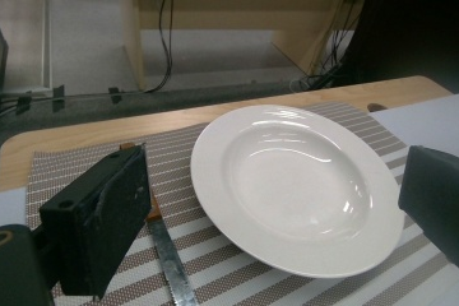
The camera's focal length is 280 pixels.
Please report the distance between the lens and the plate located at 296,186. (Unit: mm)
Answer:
294 mm.
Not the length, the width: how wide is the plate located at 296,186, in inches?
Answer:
8.0 in.
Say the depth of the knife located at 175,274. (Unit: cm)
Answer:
21.3 cm.
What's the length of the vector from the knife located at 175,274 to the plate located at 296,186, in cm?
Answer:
14.7 cm.
